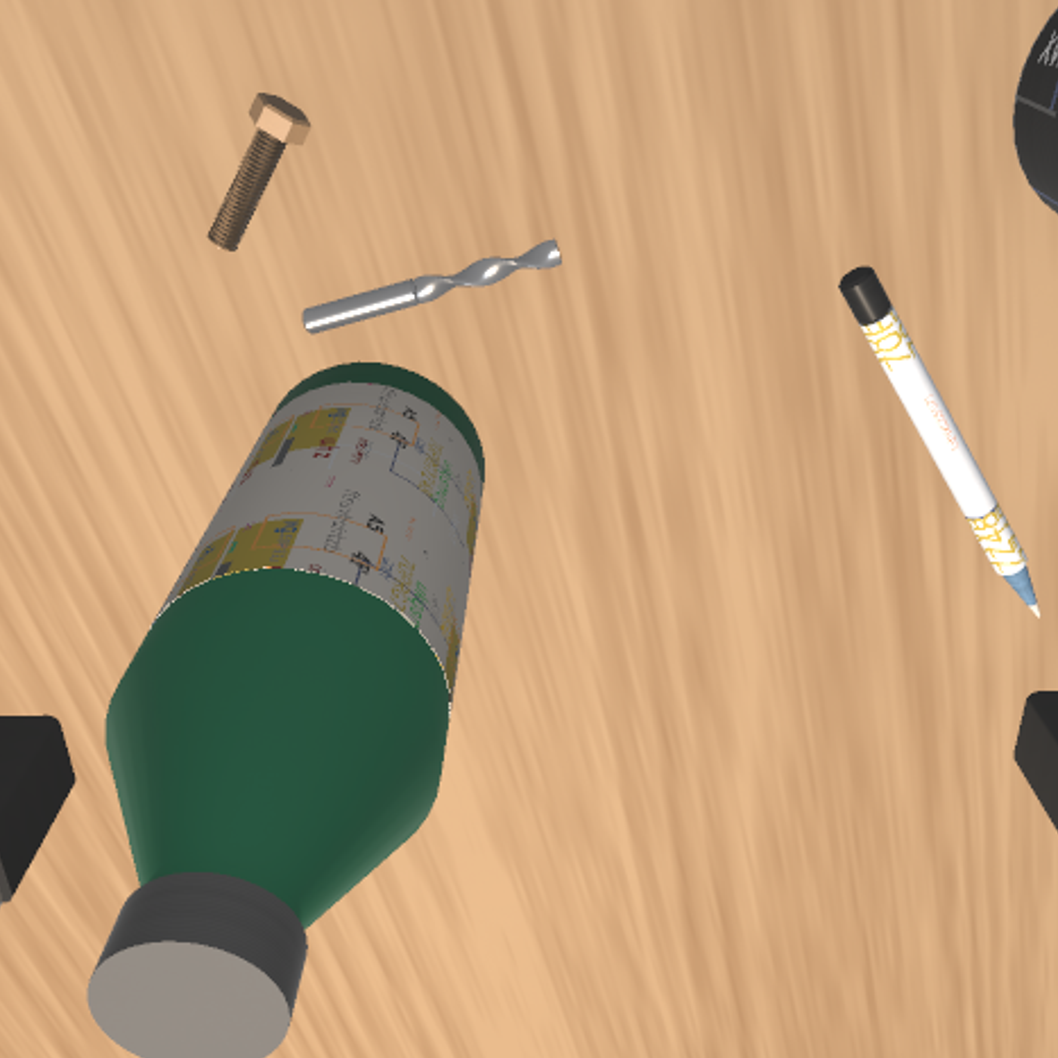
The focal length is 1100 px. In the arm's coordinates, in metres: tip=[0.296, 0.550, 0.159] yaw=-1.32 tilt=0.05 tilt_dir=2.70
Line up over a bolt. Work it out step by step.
Bolt: at (257, 166)
Spot straight below the gripper: (562, 183)
Gap right in the image ≈ -0.075 m
Gap up in the image ≈ 0.007 m
Image right, in the arm's axes = (cos(yaw), sin(yaw)) = (cos(-1.32), sin(-1.32)) = (0.248, -0.969)
Image up, in the arm's axes = (-sin(yaw), cos(yaw)) = (0.969, 0.248)
Move = gap right · image right + gap up · image up = -0.075 · (0.248, -0.969) + 0.007 · (0.969, 0.248) = (-0.012, 0.074) m
Target = tip + move = (0.296, 0.550) + (-0.012, 0.074) = (0.284, 0.624) m
Distance to move = √((-0.012)² + 0.074²) = 0.075 m
Lined up before moving (within 0.02 m)? 0.075 ≥ 0.02, so no
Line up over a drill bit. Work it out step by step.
Drill bit: at (424, 288)
Spot straight below the gripper: (562, 183)
Gap right in the image ≈ -0.037 m
Gap up in the image ≈ -0.026 m
Image right, in the arm's axes = (cos(yaw), sin(yaw)) = (cos(-1.32), sin(-1.32)) = (0.248, -0.969)
Image up, in the arm's axes = (-sin(yaw), cos(yaw)) = (0.969, 0.248)
Move = gap right · image right + gap up · image up = -0.037 · (0.248, -0.969) + (-0.026) · (0.969, 0.248) = (-0.034, 0.029) m
Target = tip + move = (0.296, 0.550) + (-0.034, 0.029) = (0.262, 0.579) m
Distance to move = √((-0.034)² + 0.029²) = 0.045 m
Lined up before moving (within 0.02 m)? 0.045 ≥ 0.02, so no
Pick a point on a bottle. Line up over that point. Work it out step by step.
Bottle: at (288, 710)
Spot straight below the gripper: (562, 183)
Gap right in the image ≈ -0.047 m
Gap up in the image ≈ -0.056 m
Image right, in the arm's axes = (cos(yaw), sin(yaw)) = (cos(-1.32), sin(-1.32)) = (0.248, -0.969)
Image up, in the arm's axes = (-sin(yaw), cos(yaw)) = (0.969, 0.248)
Move = gap right · image right + gap up · image up = -0.047 · (0.248, -0.969) + (-0.056) · (0.969, 0.248) = (-0.066, 0.032) m
Target = tip + move = (0.296, 0.550) + (-0.066, 0.032) = (0.230, 0.582) m
Distance to move = √((-0.066)² + 0.032²) = 0.073 m
Lined up before moving (within 0.02 m)? 0.073 ≥ 0.02, so no
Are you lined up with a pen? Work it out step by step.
Pen: at (936, 427)
Spot straight below the gripper: (562, 183)
Gap right in the image ≈ 0.101 m
Gap up in the image ≈ -0.064 m
Image right, in the arm's axes = (cos(yaw), sin(yaw)) = (cos(-1.32), sin(-1.32)) = (0.248, -0.969)
Image up, in the arm's axes = (-sin(yaw), cos(yaw)) = (0.969, 0.248)
Move = gap right · image right + gap up · image up = 0.101 · (0.248, -0.969) + (-0.064) · (0.969, 0.248) = (-0.037, -0.114) m
Target = tip + move = (0.296, 0.550) + (-0.037, -0.114) = (0.259, 0.436) m
Distance to move = √((-0.037)² + (-0.114)²) = 0.120 m
Lined up (within 0.02 m)? 0.120 ≥ 0.02, so no
